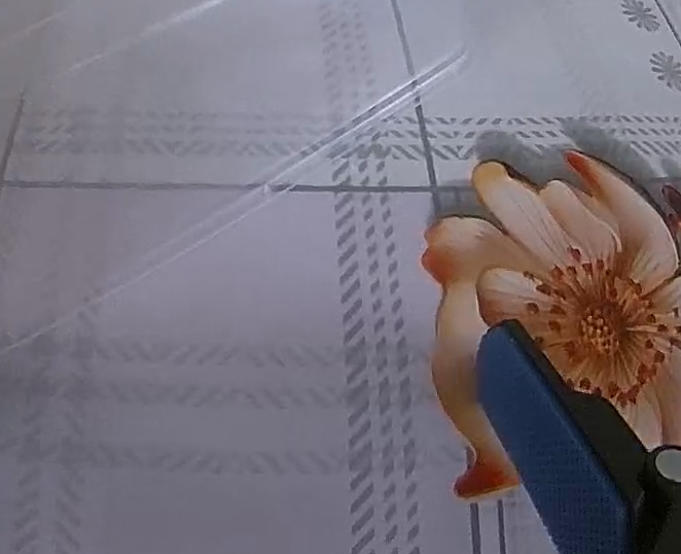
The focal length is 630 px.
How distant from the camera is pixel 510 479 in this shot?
133 mm

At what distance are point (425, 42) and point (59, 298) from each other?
0.127 m

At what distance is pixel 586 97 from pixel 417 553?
13.6 cm

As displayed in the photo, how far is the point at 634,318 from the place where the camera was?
0.490ft

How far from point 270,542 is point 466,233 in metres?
0.086

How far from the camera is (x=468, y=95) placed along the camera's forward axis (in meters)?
0.175

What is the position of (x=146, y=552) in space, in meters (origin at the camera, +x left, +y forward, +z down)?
(0.036, 0.116, 0.057)

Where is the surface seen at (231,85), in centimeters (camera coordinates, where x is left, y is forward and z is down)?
(2.9, 16.6, -5.2)

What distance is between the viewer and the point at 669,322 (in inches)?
5.87

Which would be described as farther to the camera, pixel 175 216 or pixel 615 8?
pixel 615 8

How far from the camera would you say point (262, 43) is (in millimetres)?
173

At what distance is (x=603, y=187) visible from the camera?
165mm

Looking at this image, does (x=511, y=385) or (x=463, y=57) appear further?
(x=463, y=57)

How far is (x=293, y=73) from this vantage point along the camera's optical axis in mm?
170

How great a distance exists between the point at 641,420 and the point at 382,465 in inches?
2.51

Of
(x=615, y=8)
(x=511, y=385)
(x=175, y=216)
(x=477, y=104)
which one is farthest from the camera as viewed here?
(x=615, y=8)

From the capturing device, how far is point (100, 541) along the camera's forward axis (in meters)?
0.115

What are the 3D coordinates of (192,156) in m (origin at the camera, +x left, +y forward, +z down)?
(0.037, 0.155, -0.030)

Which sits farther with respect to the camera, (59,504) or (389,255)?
(389,255)

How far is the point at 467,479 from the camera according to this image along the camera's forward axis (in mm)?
132

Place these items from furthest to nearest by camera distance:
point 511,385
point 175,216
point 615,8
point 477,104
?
point 615,8
point 477,104
point 175,216
point 511,385

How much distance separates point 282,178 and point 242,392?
2.15 inches

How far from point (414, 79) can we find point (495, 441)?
10.1cm
